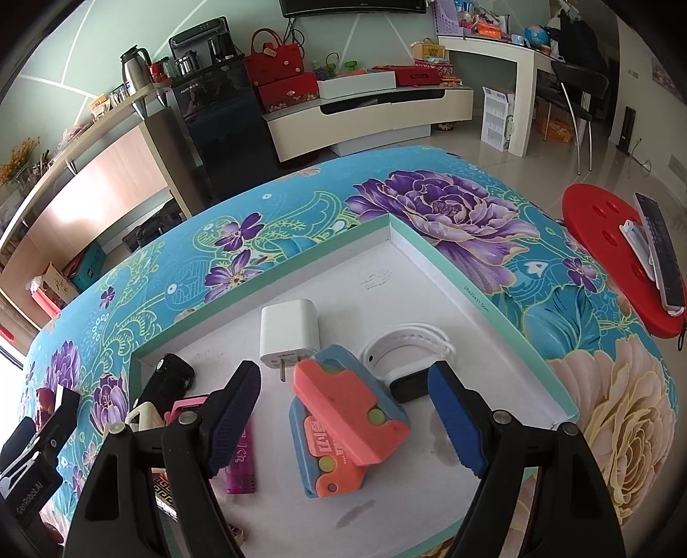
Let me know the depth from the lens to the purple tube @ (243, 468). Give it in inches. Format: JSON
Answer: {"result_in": 5.5}
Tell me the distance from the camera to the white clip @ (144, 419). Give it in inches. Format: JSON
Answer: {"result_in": 5.3}
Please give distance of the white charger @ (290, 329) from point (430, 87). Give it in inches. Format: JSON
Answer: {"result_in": 64.9}
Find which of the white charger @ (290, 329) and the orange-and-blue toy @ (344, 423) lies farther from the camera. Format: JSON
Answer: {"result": "white charger"}
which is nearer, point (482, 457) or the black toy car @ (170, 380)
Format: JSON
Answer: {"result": "point (482, 457)"}
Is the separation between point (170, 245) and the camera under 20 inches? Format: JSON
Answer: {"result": true}
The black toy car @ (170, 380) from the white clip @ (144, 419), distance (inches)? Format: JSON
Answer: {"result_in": 1.8}
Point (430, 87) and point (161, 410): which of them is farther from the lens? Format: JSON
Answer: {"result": "point (430, 87)"}
